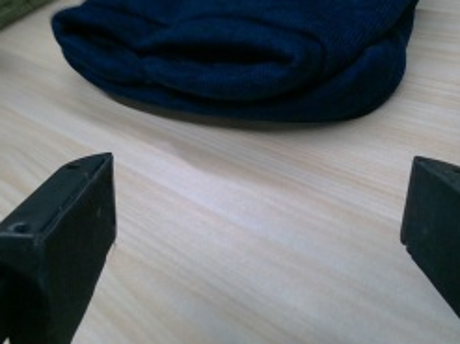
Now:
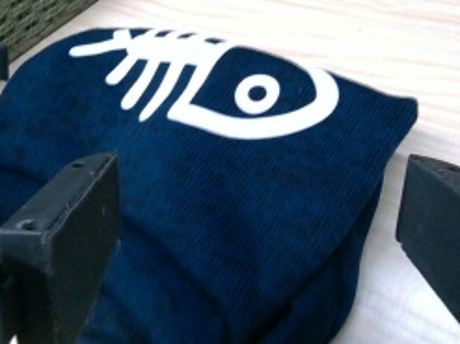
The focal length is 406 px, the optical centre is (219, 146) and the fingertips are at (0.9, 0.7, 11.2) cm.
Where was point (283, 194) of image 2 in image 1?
out of view
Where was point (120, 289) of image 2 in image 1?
[236, 34]
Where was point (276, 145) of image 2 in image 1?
out of view
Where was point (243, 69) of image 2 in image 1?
out of view
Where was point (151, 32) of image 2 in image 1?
out of view
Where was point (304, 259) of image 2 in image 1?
[372, 21]
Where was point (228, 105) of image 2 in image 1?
out of view
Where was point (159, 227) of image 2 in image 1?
[260, 7]
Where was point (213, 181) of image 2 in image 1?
out of view
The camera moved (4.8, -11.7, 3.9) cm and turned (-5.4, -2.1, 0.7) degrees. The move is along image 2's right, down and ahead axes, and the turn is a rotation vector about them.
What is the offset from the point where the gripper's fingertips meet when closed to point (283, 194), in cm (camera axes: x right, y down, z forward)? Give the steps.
Match in image 1: out of view, so can't triangulate
Depth ≈ 15.7 cm
Right of the camera = (x - centre x) · depth / focal length = (283 - 219) · 15.7 / 406 = 2.5 cm
Down from the camera = (y - centre y) · depth / focal length = (194 - 146) · 15.7 / 406 = 1.9 cm
From the fingertips = (right, down, depth) - fingertips = (2.5, 1.9, 15.7) - (0.9, 0.7, 11.2) = (1.6, 1.2, 4.5) cm
Would closing now pinch that exact spot? no
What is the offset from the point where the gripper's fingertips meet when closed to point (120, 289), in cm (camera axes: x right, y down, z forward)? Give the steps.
Match in image 1: (236, 34)
Lens distortion: small
Corrected for the turn = (236, 34) rotated by (5.4, 2.1, -0.7) degrees = (250, -9)
Parallax in y = -9 - 289 = -298 px
Pixels from centre = -9 - 146 = -155 px
Depth = (focal length · move down - pixels from centre · move ahead) / parallax = (406 · (-11.7) - (-155) · 3.9) / (-298) = (-4750.2 - (-604.5)) / (-298) = -4145.7 / (-298) = 13.9 cm
Right of the camera = (x - centre x) · depth / focal length = (120 - 219) · 13.9 / 406 = -3.4 cm
Down from the camera = (y - centre y) · depth / focal length = (289 - 146) · 13.9 / 406 = 4.9 cm
From the fingertips = (right, down, depth) - fingertips = (-3.4, 4.9, 13.9) - (0.9, 0.7, 11.2) = (-4.3, 4.2, 2.7) cm
Would closing now pinch that exact spot? no
